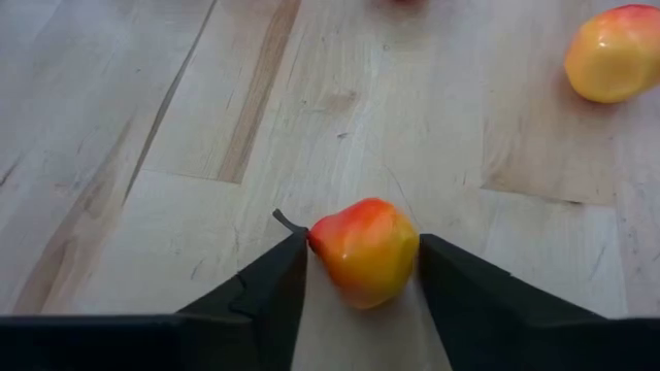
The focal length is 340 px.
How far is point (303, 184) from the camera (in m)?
0.12
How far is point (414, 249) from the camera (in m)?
0.09
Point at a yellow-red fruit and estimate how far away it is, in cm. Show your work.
Position in the image: (363, 238)
Opposite edges: (344, 209), (398, 292)
Span in the image = √((398 - 344)² + (292 - 209)²) = 99 px
Real span ≈ 2.7 cm
Depth = focal length · real span / span in the image = 340 · 2.7 / 99 = 9.3 cm
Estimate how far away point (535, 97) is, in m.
0.13
